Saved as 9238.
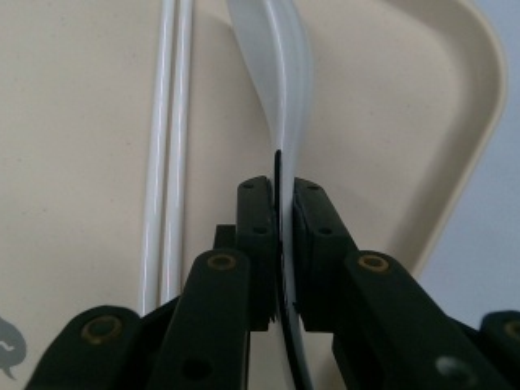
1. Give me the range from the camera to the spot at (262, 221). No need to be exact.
about 83 mm
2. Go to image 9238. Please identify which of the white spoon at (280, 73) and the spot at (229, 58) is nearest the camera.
the white spoon at (280, 73)
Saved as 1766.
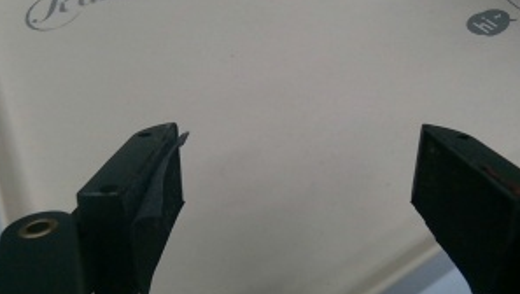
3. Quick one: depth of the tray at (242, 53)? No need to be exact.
about 204 mm
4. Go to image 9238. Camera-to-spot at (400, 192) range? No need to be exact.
about 129 mm
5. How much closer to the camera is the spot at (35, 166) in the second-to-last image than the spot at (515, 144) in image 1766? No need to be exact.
59 mm
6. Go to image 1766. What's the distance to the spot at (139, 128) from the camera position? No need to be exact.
about 178 mm
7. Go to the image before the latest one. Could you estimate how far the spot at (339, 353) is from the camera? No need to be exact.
about 77 mm
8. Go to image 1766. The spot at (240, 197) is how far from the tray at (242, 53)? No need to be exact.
about 83 mm
